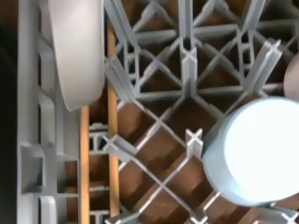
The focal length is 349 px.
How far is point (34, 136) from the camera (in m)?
0.226
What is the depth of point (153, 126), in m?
0.286
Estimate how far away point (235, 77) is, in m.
0.297
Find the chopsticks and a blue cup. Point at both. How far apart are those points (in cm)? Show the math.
Chopsticks: pixel (114, 187), depth ≈ 29.4 cm
Blue cup: pixel (265, 152), depth ≈ 19.2 cm
Difference across the image ≈ 9.9 cm
Depth difference = 29.4 − 19.2 = 10.2 cm
Total distance = √(difference across the image² + depth difference²) = √(9.9² + 10.2²) = 14.2 cm
